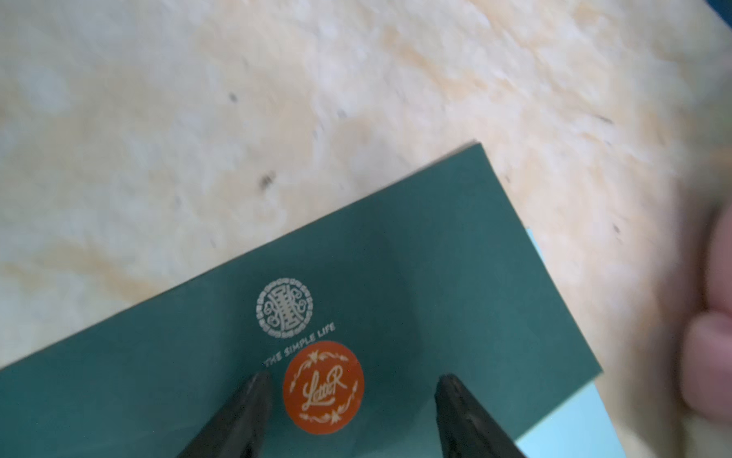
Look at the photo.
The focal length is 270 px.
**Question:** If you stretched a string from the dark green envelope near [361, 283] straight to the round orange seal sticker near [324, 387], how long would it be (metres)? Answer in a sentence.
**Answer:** The direct distance between the dark green envelope near [361, 283] and the round orange seal sticker near [324, 387] works out to 0.036 meters.

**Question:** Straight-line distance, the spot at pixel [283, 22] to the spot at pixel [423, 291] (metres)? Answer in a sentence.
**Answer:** The actual distance between the spot at pixel [283, 22] and the spot at pixel [423, 291] is close to 0.120 meters.

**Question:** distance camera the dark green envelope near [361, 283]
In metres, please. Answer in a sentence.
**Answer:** The z-distance from the camera to the dark green envelope near [361, 283] is 0.105 meters.

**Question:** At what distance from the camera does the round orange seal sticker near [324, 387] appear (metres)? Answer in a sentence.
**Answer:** The picture puts the round orange seal sticker near [324, 387] at a depth of 0.093 meters.

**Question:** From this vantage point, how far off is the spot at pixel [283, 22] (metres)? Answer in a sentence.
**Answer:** Measured from the camera, the spot at pixel [283, 22] is 0.115 meters away.

